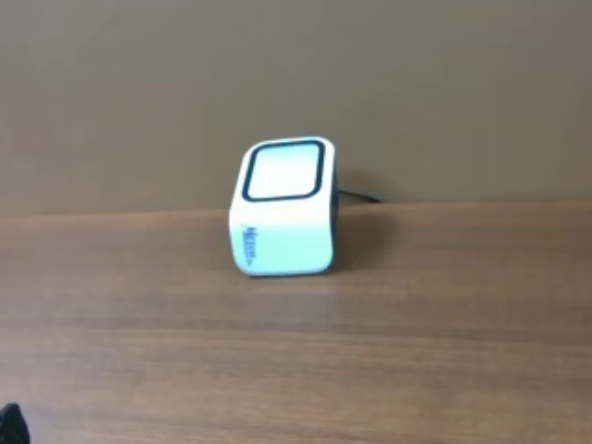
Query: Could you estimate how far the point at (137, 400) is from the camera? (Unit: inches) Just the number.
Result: 16.0
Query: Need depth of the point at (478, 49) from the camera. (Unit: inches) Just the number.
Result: 21.6
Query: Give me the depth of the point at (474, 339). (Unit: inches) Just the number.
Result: 16.1
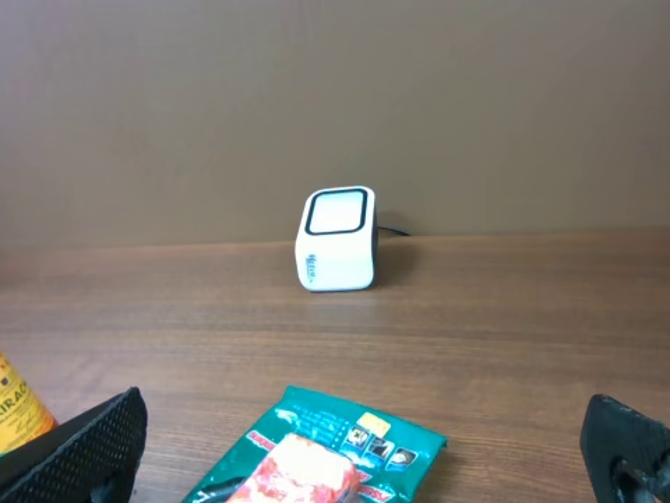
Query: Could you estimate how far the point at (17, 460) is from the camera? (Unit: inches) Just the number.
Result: 2.7
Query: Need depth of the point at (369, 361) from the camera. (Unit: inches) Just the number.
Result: 15.9
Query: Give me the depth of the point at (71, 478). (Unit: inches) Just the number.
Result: 3.0
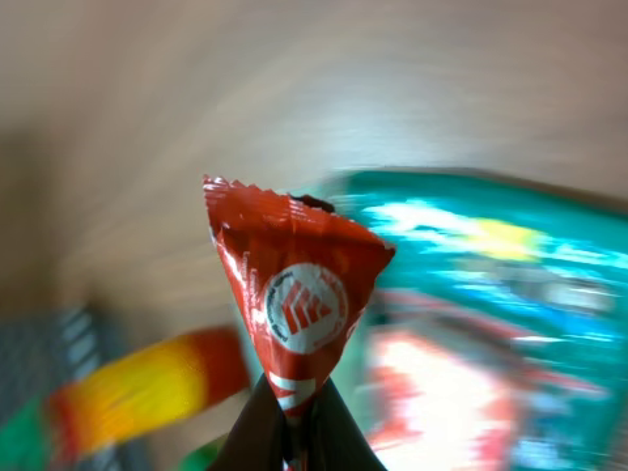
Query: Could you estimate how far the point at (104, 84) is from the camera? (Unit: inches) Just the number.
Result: 13.6
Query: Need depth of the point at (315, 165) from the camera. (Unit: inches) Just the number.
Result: 8.0
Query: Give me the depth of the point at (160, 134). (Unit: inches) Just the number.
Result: 11.8
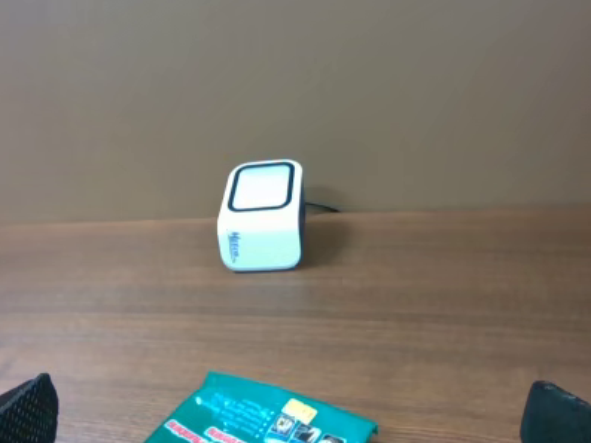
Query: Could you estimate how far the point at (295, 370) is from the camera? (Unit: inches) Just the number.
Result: 14.8
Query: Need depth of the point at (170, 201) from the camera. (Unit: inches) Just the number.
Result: 27.4
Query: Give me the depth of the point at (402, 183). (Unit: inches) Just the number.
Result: 24.1
